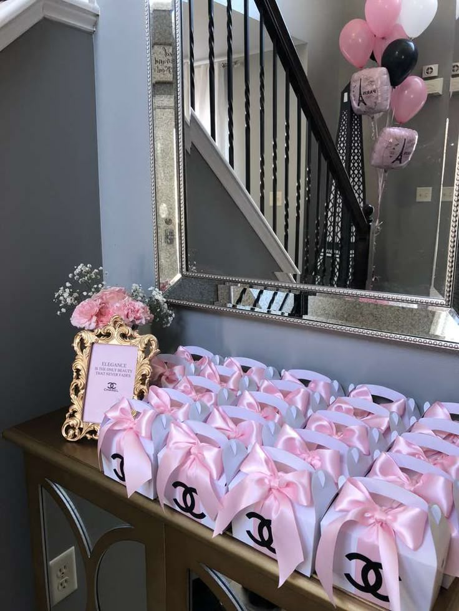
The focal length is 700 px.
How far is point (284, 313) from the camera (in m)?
1.107
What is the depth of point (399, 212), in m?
0.965
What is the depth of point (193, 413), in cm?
94.9
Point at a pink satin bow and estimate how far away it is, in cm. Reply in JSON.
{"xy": [270, 505], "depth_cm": 78.9}
